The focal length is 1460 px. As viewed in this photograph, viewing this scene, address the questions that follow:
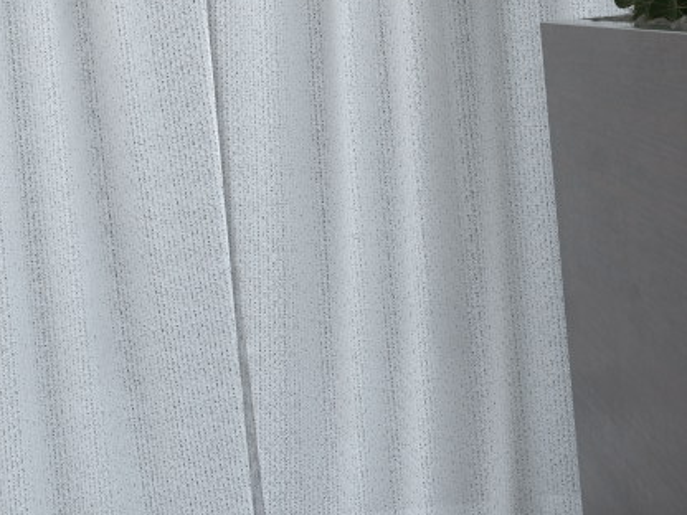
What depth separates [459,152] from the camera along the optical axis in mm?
2272

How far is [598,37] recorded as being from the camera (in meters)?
1.30

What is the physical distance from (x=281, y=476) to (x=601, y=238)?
110cm

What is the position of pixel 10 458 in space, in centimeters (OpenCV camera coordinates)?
(-53, 31, 235)

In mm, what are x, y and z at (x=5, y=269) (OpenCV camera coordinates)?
(-532, 20, 2306)

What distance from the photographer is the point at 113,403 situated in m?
2.32

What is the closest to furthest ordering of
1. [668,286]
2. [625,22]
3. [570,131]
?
[668,286], [625,22], [570,131]

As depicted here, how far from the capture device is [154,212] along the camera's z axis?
2.30m

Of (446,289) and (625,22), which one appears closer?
(625,22)

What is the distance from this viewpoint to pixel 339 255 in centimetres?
230

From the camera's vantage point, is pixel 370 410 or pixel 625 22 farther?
pixel 370 410

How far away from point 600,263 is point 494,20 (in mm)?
948

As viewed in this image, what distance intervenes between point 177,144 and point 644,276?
114 centimetres

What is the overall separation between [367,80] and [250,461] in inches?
24.6

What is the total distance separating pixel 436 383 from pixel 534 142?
0.41 metres

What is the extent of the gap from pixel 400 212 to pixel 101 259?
1.54 ft

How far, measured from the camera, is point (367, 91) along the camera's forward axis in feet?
7.47

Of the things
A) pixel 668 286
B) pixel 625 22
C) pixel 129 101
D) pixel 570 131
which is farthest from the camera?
pixel 129 101

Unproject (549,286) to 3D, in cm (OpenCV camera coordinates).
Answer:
(32, 4, 233)

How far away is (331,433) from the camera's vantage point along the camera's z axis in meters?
2.33

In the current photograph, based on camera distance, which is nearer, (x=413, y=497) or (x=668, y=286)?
(x=668, y=286)

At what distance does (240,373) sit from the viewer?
2332 mm

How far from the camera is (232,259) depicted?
90.4 inches
